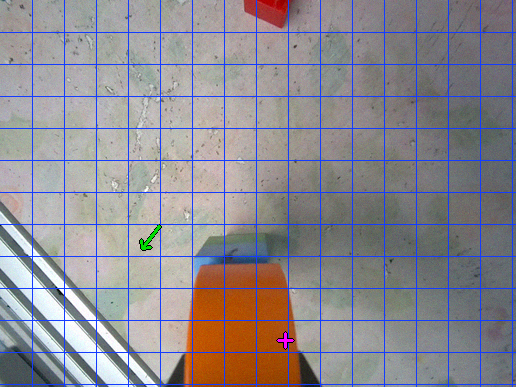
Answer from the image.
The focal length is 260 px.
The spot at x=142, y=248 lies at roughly 22.2 centimetres from the camera.
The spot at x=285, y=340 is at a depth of 7.4 centimetres.
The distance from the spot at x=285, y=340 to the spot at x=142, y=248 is 18.4 centimetres.
